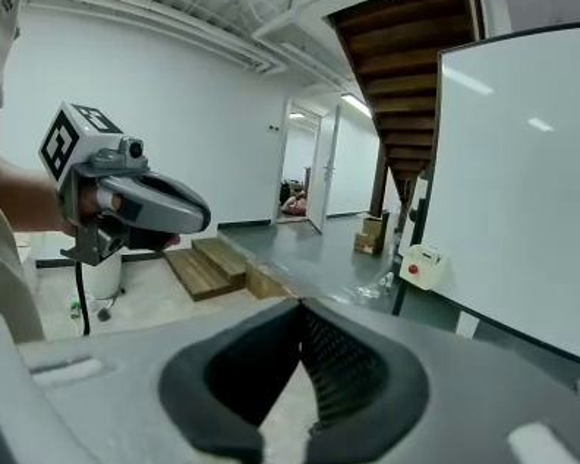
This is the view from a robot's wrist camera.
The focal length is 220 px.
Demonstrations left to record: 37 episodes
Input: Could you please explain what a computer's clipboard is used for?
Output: A clipboard temporarily holds copied or cut data so that it can be pasted elsewhere.
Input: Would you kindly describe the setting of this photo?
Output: It is an indoor room with white walls, a grey floor and exposed pipes along the ceiling.
Input: Answer this for the image: the surface at column 479, row 46 closer to the camera than the surface at column 292, row 166?
Output: yep
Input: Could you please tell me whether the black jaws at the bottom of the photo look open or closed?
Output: They look closed, as their far tips appear to meet.
Input: How distant is the white box at column 422, row 265 from the surface at column 292, row 166 in centimeters? Digits only.
Output: 387
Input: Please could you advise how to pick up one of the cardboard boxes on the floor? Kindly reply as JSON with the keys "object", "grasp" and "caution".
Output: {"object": "cardboard box", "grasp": "hold it by opposite sides and lift it slowly", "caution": "avoid squeezing hard enough to crush the cardboard"}
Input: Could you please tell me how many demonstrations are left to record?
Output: There are 37 episodes left to record.
Input: What depth would a depth sensor at the camera report for the white box at column 422, row 265 in centimeters? Digits only.
Output: 64
